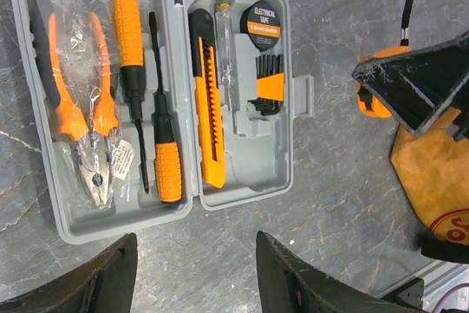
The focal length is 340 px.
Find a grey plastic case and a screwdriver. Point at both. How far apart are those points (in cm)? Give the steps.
Grey plastic case: pixel (259, 152), depth ≈ 37.0 cm
Screwdriver: pixel (166, 161), depth ≈ 29.7 cm
Difference across the image ≈ 9.5 cm
Depth difference = 37.0 - 29.7 = 7.3 cm
Straight-line distance = √(difference across the image² + depth difference²) = √(9.5² + 7.3²) = 12.0 cm
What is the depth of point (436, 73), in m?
0.237
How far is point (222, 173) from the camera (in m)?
0.330
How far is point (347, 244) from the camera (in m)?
0.491
